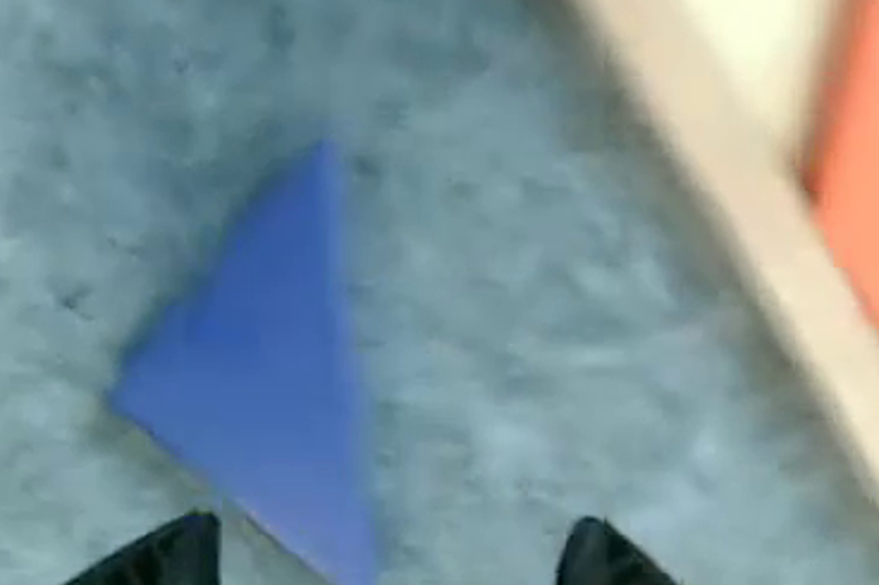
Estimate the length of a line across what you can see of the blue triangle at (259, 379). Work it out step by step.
Actual size ≈ 3.6 cm
Opposite edges: (108, 396), (360, 368)
Apparent size = √((360 − 108)² + (396 − 368)²) = 254 px
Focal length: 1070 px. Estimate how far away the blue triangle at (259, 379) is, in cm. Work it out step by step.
Depth = focal length × actual size / apparent size = 1070 × 3.6 / 254 = 15.2 cm
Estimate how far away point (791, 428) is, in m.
0.15
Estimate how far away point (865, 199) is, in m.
0.14
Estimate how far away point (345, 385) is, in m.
0.15
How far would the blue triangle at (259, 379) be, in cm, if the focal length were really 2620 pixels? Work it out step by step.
Depth = focal length × actual size / apparent size = 2620 × 3.6 / 254 = 37.1 cm
